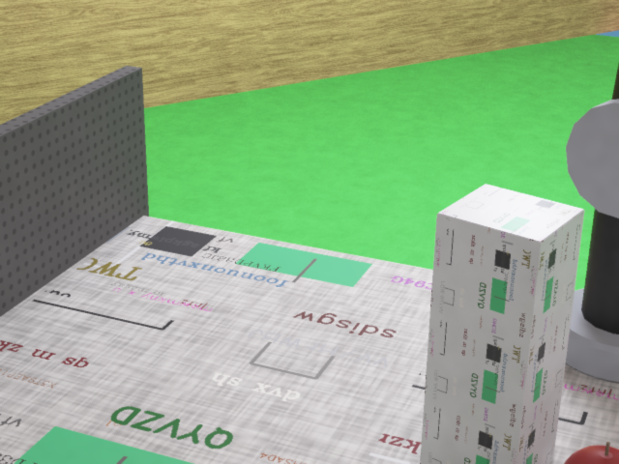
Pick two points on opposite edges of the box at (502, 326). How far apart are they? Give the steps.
Physical size ≈ 10.2 cm
Edge pixels: (430, 322), (569, 331)
Size in pixels = √((569 − 430)² + (331 − 322)²) = 139 px
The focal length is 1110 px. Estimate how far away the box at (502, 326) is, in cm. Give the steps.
Depth = focal length × physical size / size in pixels = 1110 × 10.2 / 139 = 81.5 cm
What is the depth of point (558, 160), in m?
3.517
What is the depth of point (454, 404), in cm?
80.2
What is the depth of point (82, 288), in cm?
110.2
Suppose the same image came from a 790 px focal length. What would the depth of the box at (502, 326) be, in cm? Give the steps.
Depth = focal length × physical size / size in pixels = 790 × 10.2 / 139 = 58.0 cm
